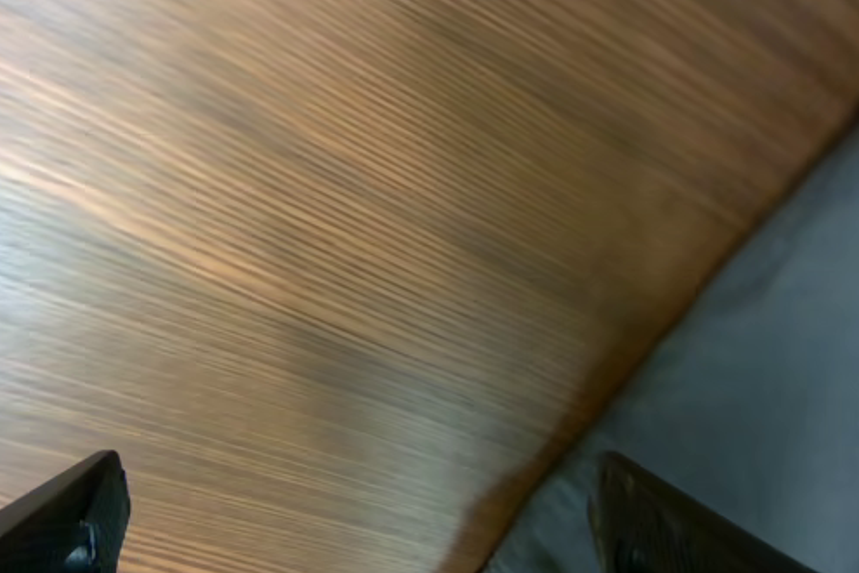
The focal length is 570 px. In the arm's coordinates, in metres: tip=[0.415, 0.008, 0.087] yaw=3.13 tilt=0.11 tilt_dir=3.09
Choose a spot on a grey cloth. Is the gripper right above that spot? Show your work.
Grey cloth: pixel (762, 412)
Going straight down, the gripper lands at: (328, 249)
Error right in the image ~ 0.161 m
Error up in the image ~ -0.064 m
Image right, in the arm's axes = (cos(yaw), sin(yaw)) = (cos(3.13), sin(3.13)) = (-1.000, 0.012)
Image up, in the arm's axes = (-sin(yaw), cos(yaw)) = (-0.012, -1.000)
Move = error right * image right + error up * image up = 0.161 * (-1.000, 0.012) + (-0.064) * (-0.012, -1.000) = (-0.160, 0.066) m
Goal = tip + move = (0.415, 0.008) + (-0.160, 0.066) = (0.255, 0.074) m
Length of the move = sqrt((-0.160)**2 + 0.066**2) = 0.173 m
Lined up (within 0.02 m)? 0.173 >= 0.02, so no
